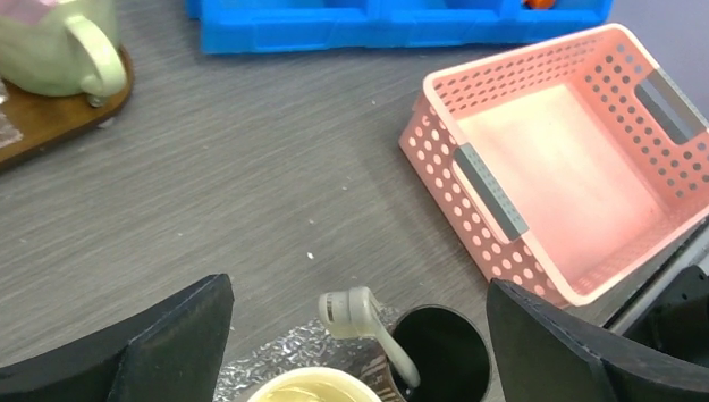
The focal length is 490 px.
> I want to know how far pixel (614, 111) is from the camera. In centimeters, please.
54.7 cm
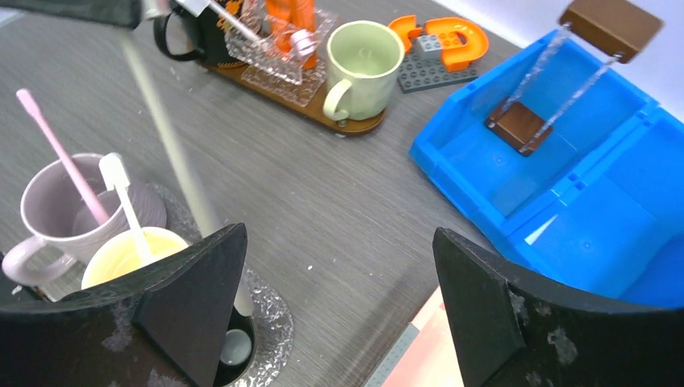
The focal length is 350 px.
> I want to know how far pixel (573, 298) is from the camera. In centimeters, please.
7.2 cm
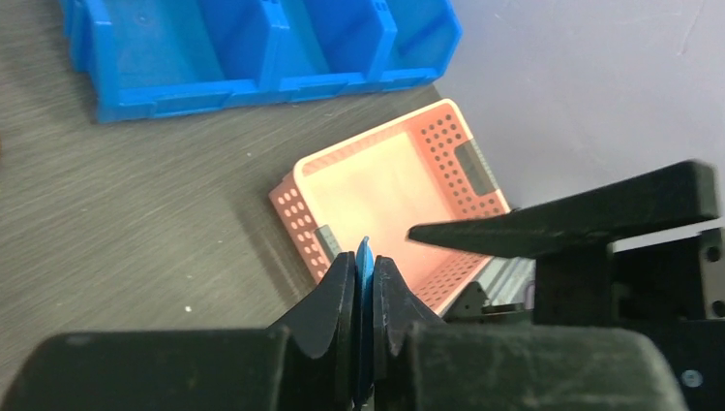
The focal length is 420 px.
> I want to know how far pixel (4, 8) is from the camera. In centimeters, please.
35.8 cm
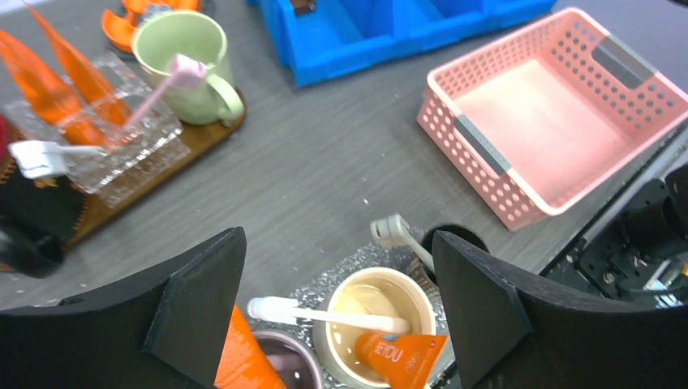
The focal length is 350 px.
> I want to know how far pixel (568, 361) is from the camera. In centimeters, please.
6.2 cm
